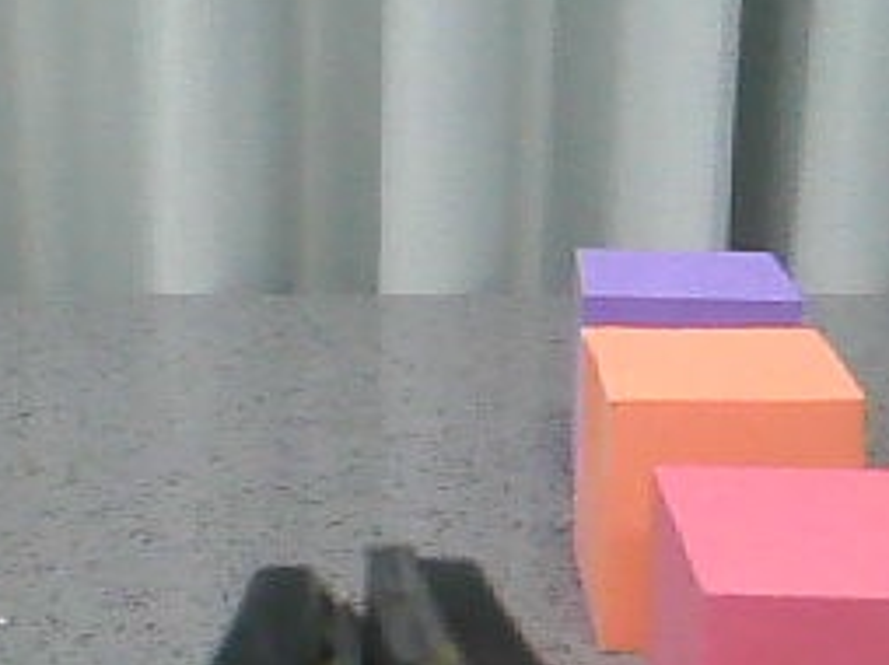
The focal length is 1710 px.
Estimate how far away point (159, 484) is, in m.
0.50
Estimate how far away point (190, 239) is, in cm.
72.3
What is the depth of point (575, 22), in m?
0.72
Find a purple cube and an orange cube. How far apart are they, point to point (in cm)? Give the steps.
Purple cube: pixel (628, 292), depth ≈ 48.5 cm
Orange cube: pixel (670, 397), depth ≈ 38.8 cm
Difference in the image plane ≈ 2.4 cm
Depth difference = 48.5 - 38.8 = 9.7 cm
Distance = √(difference in the image plane² + depth difference²) = √(2.4² + 9.7²) = 10.0 cm
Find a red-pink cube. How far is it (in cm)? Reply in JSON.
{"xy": [862, 635], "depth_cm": 28.6}
